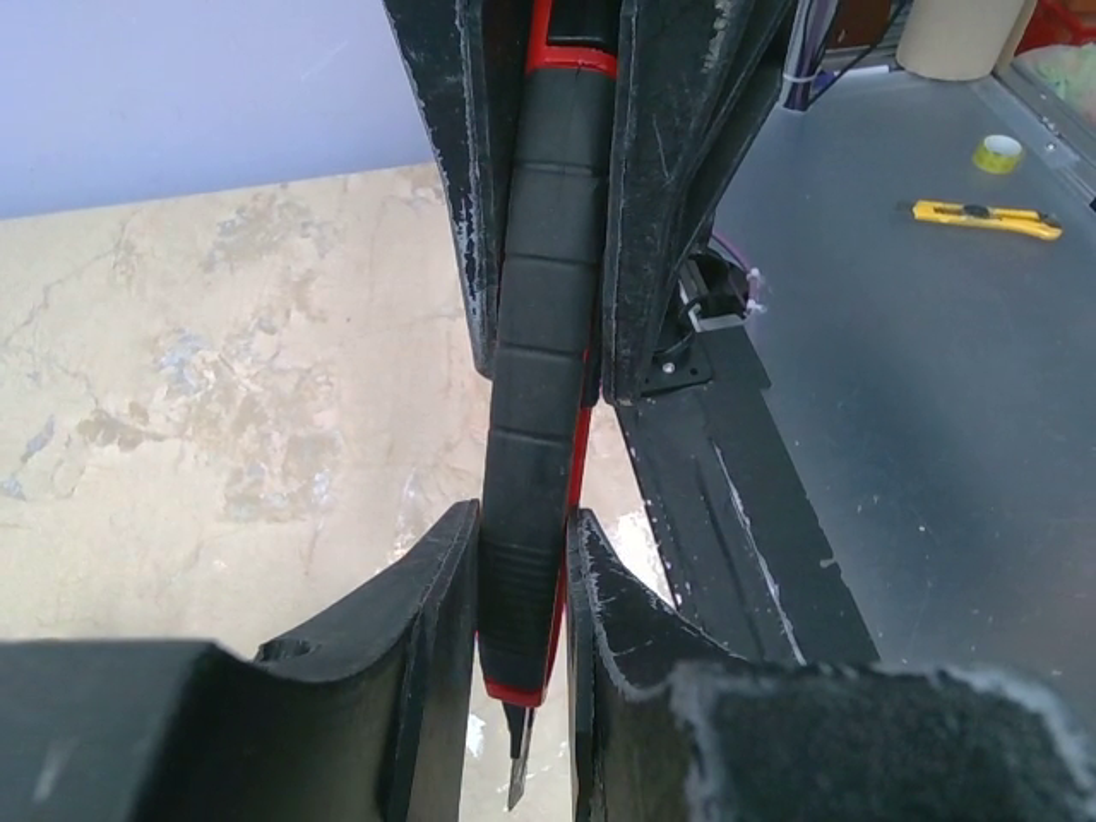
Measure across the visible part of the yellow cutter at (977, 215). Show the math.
Real size ≈ 13.3 cm
Endpoints: (911, 206), (1060, 228)
Apparent size = sqrt((1060 - 911)^2 + (228 - 206)^2) = 151 px
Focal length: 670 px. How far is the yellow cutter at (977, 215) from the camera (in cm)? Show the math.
Depth = focal length * real size / apparent size = 670 * 13.3 / 151 = 59.0 cm
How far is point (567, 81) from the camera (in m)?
0.111
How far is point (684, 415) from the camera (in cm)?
51.0
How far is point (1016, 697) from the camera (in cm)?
3.3
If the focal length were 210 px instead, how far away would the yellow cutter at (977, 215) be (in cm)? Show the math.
Depth = focal length * real size / apparent size = 210 * 13.3 / 151 = 18.5 cm
